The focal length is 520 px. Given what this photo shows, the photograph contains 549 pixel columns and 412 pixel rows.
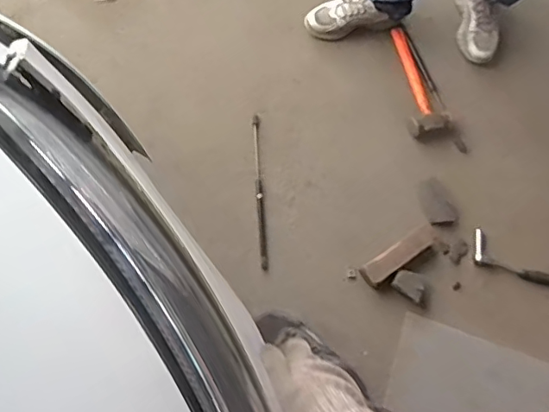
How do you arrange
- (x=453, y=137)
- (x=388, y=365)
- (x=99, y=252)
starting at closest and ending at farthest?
(x=99, y=252)
(x=388, y=365)
(x=453, y=137)

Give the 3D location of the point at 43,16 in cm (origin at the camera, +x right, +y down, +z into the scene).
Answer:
(-63.7, -52.1, 133.3)

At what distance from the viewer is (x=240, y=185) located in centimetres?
134.0

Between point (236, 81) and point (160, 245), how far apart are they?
1.01 meters

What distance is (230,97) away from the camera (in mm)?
1367

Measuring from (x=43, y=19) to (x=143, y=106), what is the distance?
0.39 metres

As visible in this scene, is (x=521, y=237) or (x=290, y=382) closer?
(x=290, y=382)

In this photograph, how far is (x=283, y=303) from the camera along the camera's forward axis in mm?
1302

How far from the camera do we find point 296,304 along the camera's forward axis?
1307 mm

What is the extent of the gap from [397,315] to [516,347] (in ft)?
0.96

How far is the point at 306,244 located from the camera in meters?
1.34

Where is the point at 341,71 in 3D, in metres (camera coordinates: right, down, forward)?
(0.181, -0.373, 1.449)

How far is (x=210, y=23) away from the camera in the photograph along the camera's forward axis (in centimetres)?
140.4

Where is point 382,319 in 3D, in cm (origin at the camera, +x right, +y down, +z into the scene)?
(24.8, 26.1, 132.6)

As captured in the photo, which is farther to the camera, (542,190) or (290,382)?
(542,190)

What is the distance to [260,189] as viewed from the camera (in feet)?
4.41

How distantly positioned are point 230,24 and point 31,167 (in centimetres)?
115.2

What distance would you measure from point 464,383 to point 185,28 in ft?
3.70

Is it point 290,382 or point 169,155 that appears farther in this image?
point 169,155

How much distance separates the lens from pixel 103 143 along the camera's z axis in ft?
1.48

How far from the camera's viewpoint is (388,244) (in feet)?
4.49

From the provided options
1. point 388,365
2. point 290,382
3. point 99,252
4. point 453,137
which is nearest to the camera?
point 99,252

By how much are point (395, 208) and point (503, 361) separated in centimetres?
42.4
